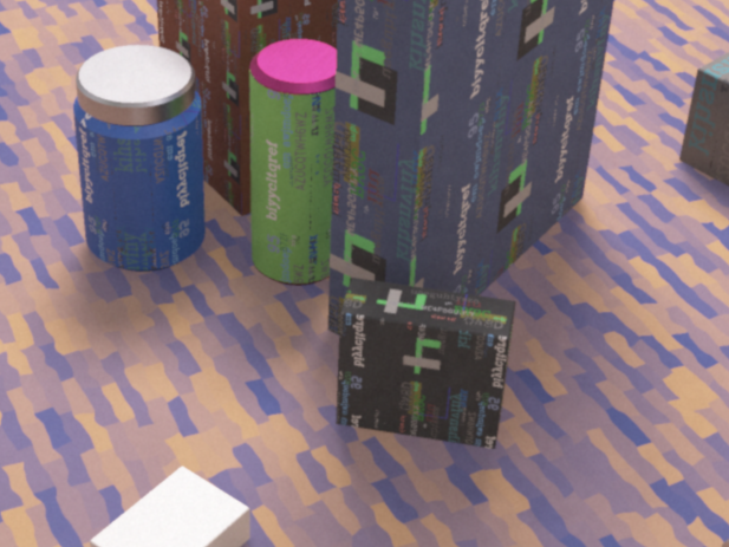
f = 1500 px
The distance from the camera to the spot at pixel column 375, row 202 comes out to 750 mm.
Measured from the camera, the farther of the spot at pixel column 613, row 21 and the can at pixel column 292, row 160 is the spot at pixel column 613, row 21.
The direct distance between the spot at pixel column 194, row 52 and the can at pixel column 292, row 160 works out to 127 mm.
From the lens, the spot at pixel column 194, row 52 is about 880 mm away.
